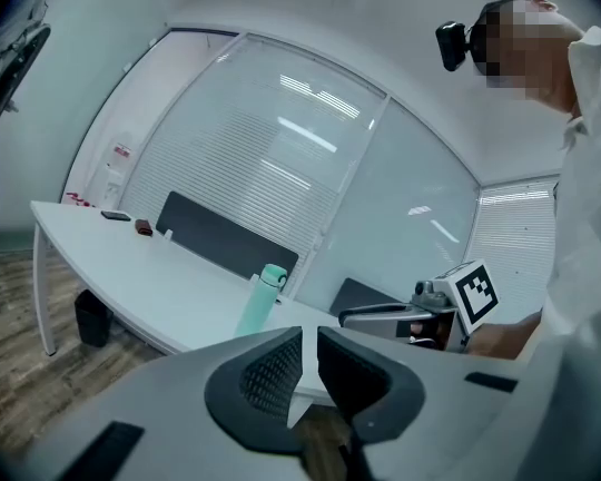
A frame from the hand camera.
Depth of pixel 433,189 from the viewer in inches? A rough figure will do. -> 42 in
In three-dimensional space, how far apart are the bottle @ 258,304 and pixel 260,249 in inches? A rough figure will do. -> 20 in
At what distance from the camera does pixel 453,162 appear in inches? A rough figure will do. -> 43 in
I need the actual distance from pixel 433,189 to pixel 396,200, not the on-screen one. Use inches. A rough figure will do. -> 16 in
